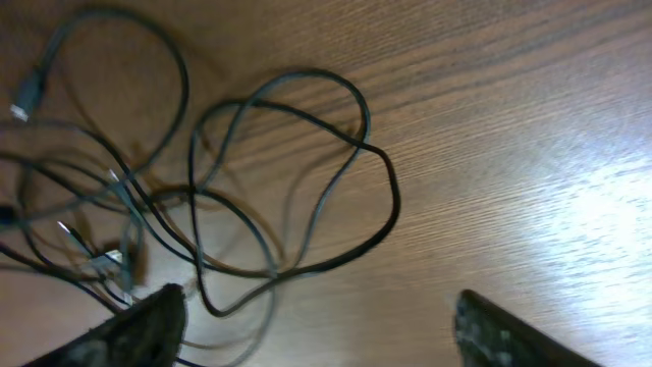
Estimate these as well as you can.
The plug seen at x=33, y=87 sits 26.1 cm from the gripper's fingertips.
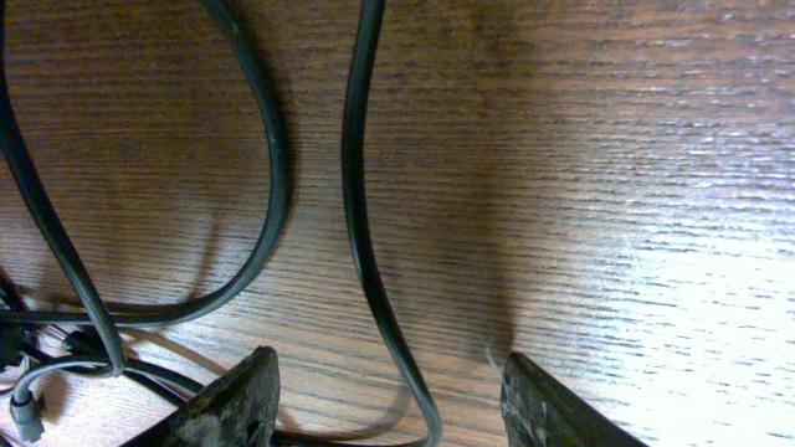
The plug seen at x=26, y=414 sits 18.6 cm from the gripper's fingertips.
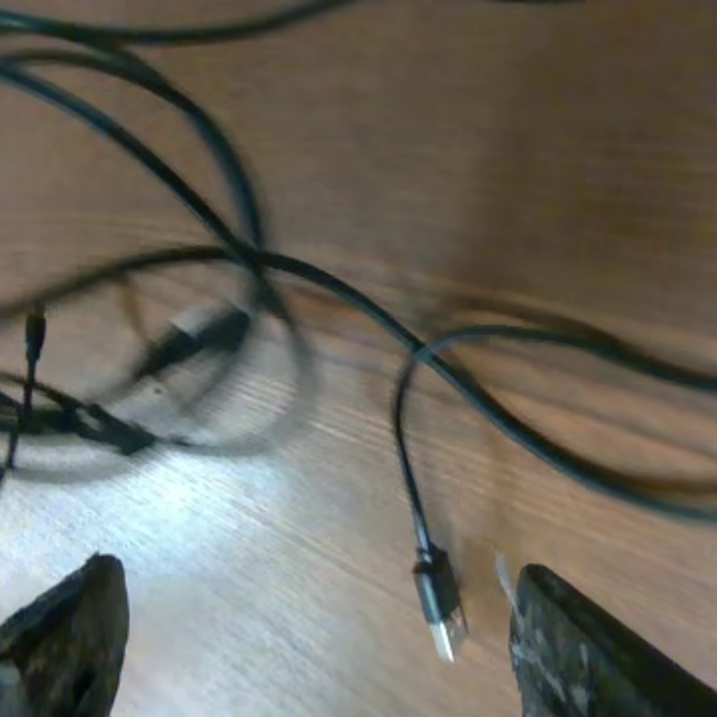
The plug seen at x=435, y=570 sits 10.9 cm from the gripper's fingertips.
